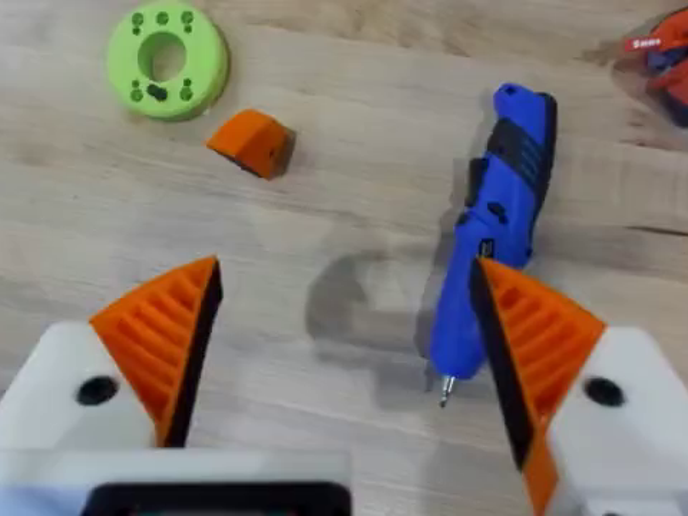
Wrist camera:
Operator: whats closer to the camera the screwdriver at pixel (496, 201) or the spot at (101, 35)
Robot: the screwdriver at pixel (496, 201)
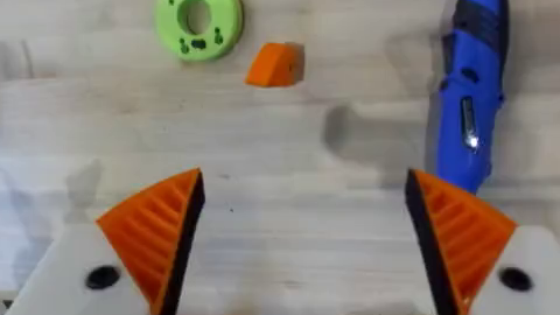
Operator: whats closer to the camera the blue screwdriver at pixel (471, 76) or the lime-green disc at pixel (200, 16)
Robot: the blue screwdriver
